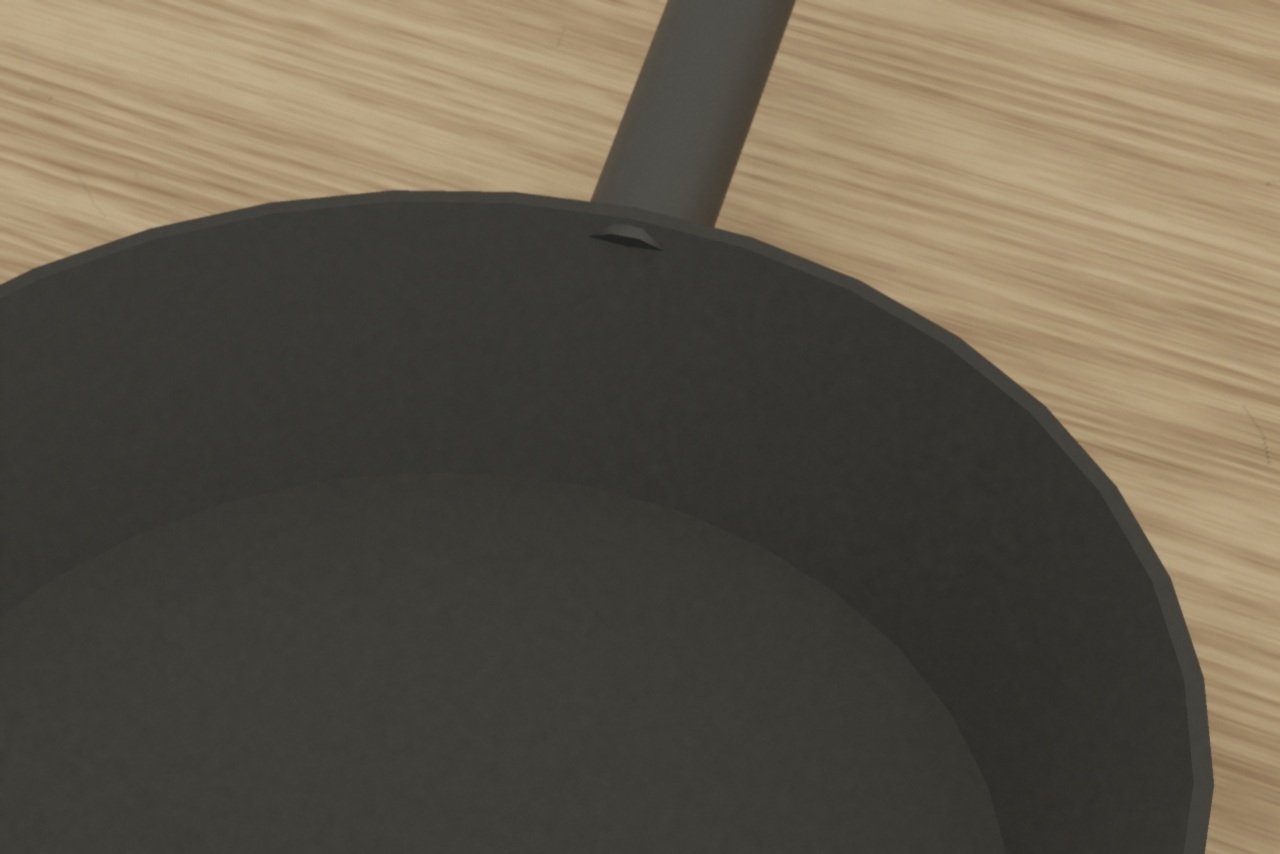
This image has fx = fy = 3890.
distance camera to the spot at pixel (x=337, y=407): 66.7 cm
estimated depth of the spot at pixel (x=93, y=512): 65.6 cm
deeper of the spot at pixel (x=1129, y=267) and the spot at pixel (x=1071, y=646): The spot at pixel (x=1129, y=267)
